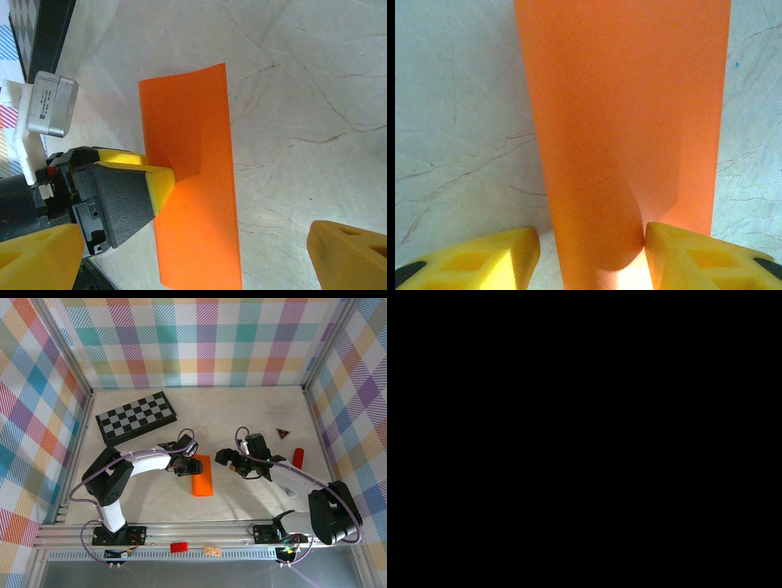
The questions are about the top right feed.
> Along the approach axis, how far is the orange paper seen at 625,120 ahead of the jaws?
1.5 centimeters
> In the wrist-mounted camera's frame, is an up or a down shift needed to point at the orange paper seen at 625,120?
Up
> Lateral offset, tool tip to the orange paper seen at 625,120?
Right: 1.4 centimeters
